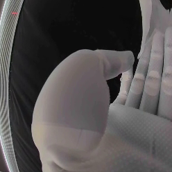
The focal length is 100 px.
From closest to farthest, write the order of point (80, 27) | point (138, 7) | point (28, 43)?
point (138, 7) < point (80, 27) < point (28, 43)

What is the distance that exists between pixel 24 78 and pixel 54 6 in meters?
0.67

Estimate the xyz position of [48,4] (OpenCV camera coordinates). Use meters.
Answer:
(-0.356, -0.550, 0.670)

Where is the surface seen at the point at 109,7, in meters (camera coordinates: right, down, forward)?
(0.136, -0.378, 0.465)

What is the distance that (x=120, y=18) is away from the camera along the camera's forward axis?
45.0cm

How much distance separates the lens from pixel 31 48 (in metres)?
0.82

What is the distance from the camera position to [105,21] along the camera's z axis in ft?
1.61

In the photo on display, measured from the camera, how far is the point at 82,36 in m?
0.57

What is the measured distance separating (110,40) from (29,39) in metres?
0.81

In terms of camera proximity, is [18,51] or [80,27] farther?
[18,51]

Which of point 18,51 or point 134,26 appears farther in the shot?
point 18,51

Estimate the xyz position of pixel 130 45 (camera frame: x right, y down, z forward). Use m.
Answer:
(0.240, -0.173, 0.451)

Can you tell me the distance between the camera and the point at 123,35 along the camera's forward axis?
0.46 metres

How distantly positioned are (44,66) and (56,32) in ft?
0.81

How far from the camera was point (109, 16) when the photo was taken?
1.562 feet

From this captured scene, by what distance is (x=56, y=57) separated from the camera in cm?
68.4

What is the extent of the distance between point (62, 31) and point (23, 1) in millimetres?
828

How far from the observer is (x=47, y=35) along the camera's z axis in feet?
2.31

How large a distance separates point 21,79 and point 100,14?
3.289 ft

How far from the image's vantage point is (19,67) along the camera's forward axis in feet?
3.16

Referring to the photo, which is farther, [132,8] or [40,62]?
[40,62]

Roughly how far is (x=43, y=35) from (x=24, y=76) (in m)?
0.45

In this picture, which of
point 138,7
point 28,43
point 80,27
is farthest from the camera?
point 28,43
